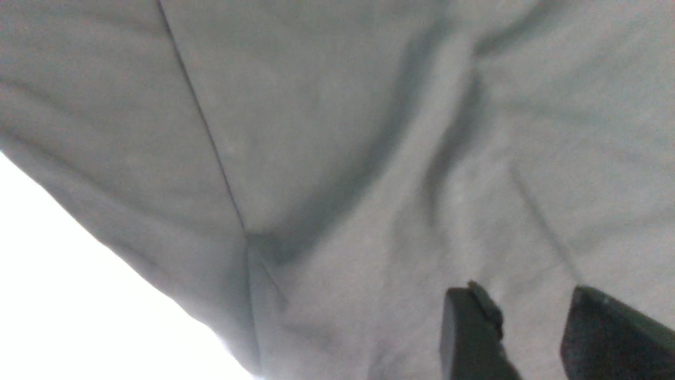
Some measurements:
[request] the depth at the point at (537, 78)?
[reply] Roughly 31.1 cm
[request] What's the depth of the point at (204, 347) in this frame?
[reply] Roughly 29.6 cm
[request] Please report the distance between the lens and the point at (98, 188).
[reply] Roughly 29.9 cm
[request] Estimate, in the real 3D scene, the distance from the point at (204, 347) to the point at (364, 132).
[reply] Roughly 16.7 cm
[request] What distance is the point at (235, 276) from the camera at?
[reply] Roughly 29.9 cm
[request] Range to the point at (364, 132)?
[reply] Roughly 30.6 cm
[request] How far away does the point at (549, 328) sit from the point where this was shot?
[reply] Roughly 30.4 cm
